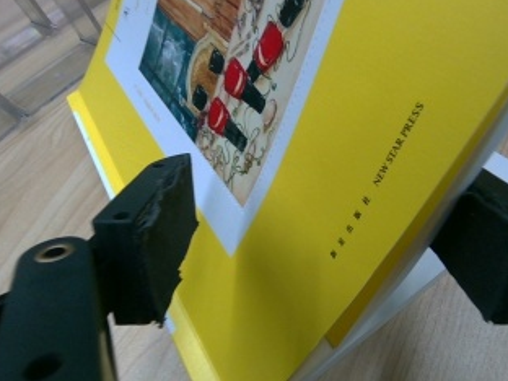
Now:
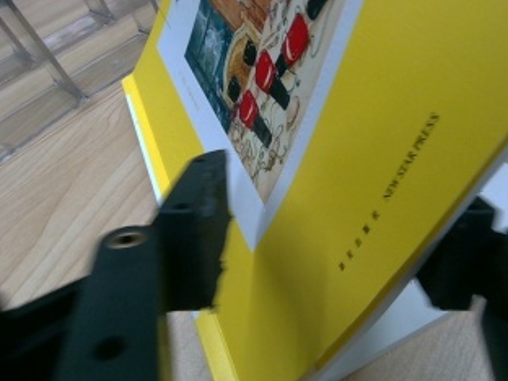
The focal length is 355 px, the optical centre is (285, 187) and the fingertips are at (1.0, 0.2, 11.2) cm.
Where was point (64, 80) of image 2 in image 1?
[0, 101]
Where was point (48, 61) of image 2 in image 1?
out of view
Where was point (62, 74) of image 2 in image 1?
out of view
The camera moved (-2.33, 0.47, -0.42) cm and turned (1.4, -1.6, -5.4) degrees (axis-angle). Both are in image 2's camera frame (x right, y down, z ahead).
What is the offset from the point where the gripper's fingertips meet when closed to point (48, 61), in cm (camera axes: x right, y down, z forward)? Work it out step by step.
Match in image 1: out of view, so can't triangulate
Estimated depth ≈ 22.6 cm
Right of the camera ≈ -15.3 cm
Down from the camera ≈ -8.2 cm
Offset = (right, down, depth) − fingertips = (-15.3, -8.2, 22.6) − (1.0, 0.2, 11.2) = (-16.3, -8.4, 11.4) cm
Is that point where the fingertips would close? no
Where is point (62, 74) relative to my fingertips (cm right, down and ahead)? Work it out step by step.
Match in image 1: out of view, so can't triangulate
Estimated depth ≈ 23.1 cm
Right of the camera ≈ -14.7 cm
Down from the camera ≈ -7.5 cm
Offset = (right, down, depth) − fingertips = (-14.7, -7.5, 23.1) − (1.0, 0.2, 11.2) = (-15.7, -7.7, 11.9) cm
Is that point where the fingertips would close? no
